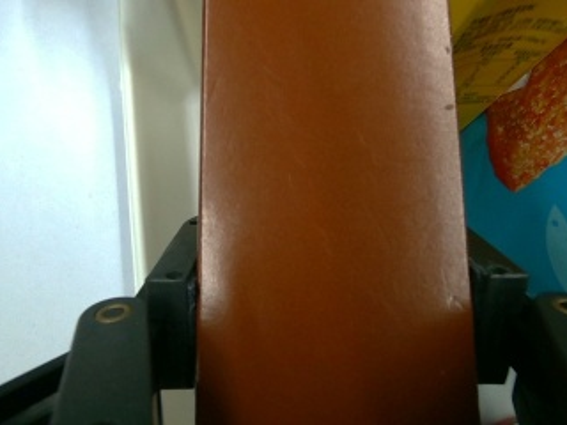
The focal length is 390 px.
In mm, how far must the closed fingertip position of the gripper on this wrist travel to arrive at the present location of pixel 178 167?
74

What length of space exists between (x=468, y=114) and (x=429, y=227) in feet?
0.339

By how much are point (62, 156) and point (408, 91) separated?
5.62 inches

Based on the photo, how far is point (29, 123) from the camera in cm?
16.2

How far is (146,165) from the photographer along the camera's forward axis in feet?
0.455

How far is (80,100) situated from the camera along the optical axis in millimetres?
167

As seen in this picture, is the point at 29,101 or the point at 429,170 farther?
the point at 29,101

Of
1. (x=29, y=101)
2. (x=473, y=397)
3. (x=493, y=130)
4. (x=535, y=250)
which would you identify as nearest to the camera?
(x=473, y=397)

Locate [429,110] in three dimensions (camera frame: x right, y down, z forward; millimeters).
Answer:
(29, -20, 76)

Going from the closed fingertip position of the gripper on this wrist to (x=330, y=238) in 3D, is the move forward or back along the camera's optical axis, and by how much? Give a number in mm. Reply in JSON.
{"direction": "back", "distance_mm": 41}

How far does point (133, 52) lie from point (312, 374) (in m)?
0.130

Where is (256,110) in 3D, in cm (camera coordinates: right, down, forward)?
(-0.5, -2.0, 7.6)

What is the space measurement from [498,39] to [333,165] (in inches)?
3.04

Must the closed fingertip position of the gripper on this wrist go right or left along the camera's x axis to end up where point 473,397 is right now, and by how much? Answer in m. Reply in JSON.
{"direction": "right", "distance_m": 0.024}

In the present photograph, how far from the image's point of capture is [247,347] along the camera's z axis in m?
0.069

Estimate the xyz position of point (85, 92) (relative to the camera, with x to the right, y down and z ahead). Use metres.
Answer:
(-0.086, -0.052, 0.169)

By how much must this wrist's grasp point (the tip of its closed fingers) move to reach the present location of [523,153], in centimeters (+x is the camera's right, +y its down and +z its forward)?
(7.0, -2.6, 1.4)

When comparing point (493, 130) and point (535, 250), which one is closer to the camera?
point (535, 250)

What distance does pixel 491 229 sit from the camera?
142 millimetres

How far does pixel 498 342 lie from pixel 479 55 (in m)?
0.088

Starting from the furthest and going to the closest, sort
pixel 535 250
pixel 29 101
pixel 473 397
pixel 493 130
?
pixel 29 101, pixel 493 130, pixel 535 250, pixel 473 397

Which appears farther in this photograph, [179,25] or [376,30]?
[179,25]

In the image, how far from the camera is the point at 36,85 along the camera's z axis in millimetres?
167

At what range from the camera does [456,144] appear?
0.075 metres

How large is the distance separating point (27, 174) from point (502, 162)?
18.3 centimetres

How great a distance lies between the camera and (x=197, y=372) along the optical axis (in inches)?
2.70

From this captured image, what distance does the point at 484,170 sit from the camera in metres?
0.147
